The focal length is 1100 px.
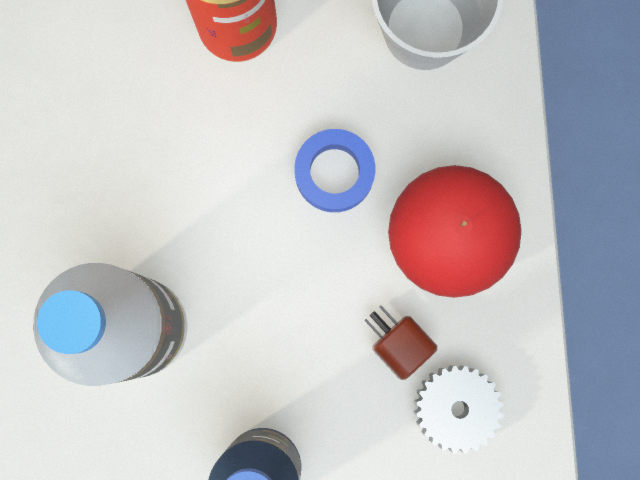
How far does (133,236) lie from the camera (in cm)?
72.0

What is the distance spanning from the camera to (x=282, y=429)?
0.71m

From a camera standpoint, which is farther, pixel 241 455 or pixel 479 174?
pixel 479 174

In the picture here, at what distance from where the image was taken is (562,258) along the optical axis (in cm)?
142.5

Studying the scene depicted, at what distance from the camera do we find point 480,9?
0.69 metres

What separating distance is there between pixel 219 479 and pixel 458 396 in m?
0.18

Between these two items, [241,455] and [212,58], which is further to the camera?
[212,58]

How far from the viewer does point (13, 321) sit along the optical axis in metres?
0.71

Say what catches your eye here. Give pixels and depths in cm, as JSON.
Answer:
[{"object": "gear", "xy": [473, 414], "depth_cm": 68.7}]

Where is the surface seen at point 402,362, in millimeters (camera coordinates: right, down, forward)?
(51, 75, 676)

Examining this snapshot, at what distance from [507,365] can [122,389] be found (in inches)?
9.84

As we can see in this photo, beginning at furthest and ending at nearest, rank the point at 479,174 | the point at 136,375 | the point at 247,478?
the point at 479,174 → the point at 136,375 → the point at 247,478

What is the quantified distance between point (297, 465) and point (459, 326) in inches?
5.81

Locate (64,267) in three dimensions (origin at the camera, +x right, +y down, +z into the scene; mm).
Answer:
(-167, 18, 718)

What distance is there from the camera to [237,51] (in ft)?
2.30

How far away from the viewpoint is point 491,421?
2.253ft

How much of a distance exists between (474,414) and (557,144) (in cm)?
81.6

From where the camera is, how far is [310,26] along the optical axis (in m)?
0.73
